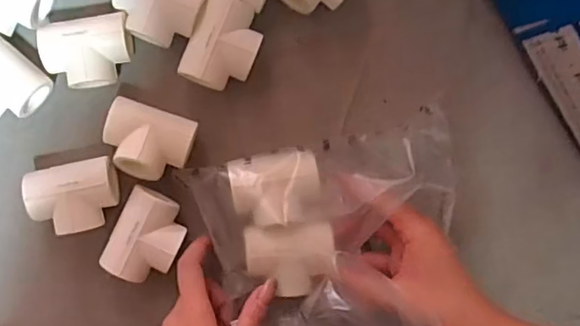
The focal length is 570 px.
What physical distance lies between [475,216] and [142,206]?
0.841 feet

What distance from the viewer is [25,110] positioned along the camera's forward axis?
1.316 ft

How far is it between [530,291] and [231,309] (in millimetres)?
235

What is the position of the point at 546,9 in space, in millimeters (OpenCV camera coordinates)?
(167, -101, 398)

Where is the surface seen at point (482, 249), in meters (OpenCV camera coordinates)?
(0.147, 0.067, 0.467)

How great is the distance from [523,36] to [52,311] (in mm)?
405

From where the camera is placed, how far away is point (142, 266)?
0.399m

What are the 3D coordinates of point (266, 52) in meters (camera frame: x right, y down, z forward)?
(-0.018, -0.084, 0.435)

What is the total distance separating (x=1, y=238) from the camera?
1.378 ft

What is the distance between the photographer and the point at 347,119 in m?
0.444

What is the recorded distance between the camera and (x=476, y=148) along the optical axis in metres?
0.459

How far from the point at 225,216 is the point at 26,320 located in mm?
175

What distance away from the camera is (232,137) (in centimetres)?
43.6

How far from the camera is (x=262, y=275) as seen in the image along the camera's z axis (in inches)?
16.07

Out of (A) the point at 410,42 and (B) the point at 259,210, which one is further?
(A) the point at 410,42

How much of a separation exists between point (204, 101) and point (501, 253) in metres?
0.260

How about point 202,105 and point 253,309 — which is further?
point 202,105

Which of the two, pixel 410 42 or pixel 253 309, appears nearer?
pixel 253 309

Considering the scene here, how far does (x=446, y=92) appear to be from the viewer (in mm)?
455

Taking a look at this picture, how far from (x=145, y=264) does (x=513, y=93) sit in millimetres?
302

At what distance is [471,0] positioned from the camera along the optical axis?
449mm
